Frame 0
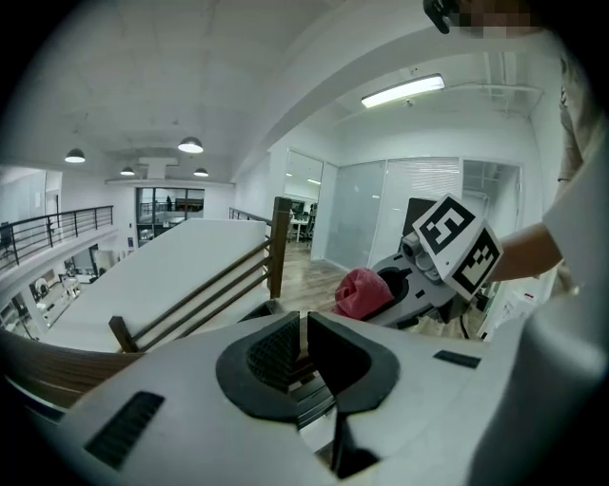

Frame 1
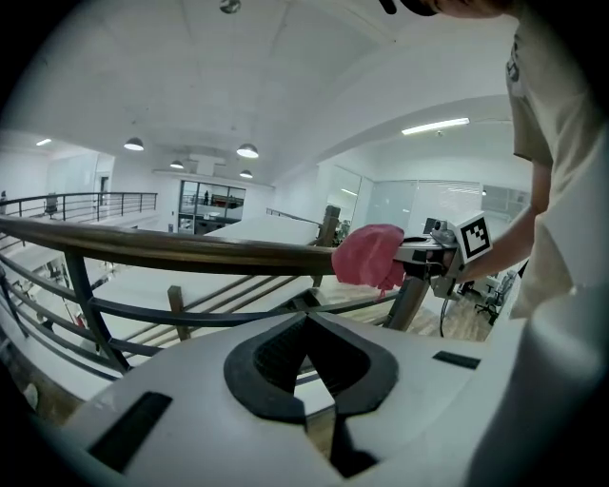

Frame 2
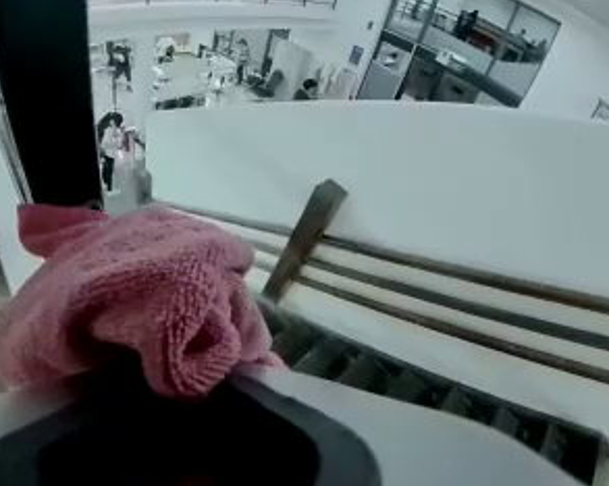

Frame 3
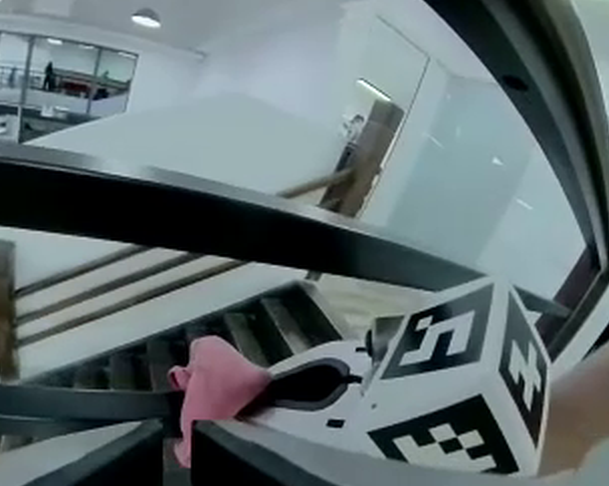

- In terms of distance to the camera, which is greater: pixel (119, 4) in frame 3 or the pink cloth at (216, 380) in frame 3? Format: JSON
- {"result": "pixel (119, 4) in frame 3"}
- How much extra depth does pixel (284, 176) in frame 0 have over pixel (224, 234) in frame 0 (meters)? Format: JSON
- {"result_m": 1.22}
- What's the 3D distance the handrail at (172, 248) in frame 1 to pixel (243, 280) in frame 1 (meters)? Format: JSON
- {"result_m": 1.81}
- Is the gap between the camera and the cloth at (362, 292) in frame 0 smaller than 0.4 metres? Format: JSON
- {"result": true}
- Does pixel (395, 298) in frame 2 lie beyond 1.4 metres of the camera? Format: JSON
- {"result": true}
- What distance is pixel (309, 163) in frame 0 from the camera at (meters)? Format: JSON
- {"result_m": 3.06}
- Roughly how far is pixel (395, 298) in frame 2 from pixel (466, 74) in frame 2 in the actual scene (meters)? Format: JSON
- {"result_m": 6.92}
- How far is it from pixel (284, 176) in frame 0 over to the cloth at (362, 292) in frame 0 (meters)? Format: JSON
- {"result_m": 2.87}
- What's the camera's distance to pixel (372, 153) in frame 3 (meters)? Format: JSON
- {"result_m": 2.05}
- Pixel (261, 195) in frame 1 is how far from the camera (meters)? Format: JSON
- {"result_m": 7.58}
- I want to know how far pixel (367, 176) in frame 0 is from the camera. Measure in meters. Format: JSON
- {"result_m": 2.76}
